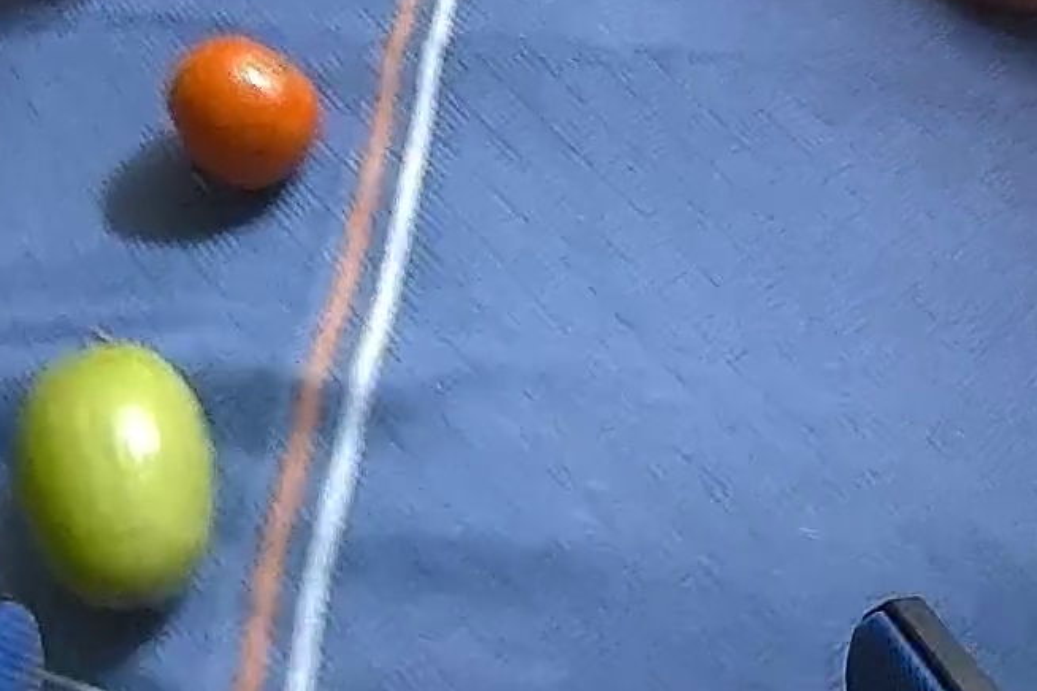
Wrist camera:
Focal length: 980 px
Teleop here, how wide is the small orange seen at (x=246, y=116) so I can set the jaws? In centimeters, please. roughly 3.6 cm
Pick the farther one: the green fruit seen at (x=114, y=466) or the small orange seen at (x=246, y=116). The small orange is the more distant one.
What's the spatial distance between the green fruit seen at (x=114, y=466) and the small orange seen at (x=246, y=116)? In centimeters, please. It comes to 8.5 cm.
